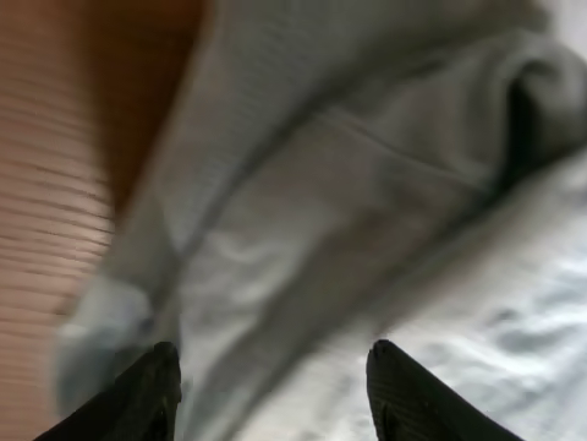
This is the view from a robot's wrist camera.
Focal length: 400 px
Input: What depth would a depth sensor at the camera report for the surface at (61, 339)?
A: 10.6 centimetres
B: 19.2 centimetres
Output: A
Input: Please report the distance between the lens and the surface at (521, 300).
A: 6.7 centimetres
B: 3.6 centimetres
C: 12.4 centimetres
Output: C
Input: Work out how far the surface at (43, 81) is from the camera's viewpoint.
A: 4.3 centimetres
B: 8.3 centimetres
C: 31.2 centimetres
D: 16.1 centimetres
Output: B
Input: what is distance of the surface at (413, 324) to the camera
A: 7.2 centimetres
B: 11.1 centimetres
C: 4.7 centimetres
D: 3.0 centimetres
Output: B
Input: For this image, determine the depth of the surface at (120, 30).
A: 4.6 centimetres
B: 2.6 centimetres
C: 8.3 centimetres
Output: C
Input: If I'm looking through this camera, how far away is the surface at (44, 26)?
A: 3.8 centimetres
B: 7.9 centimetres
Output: B
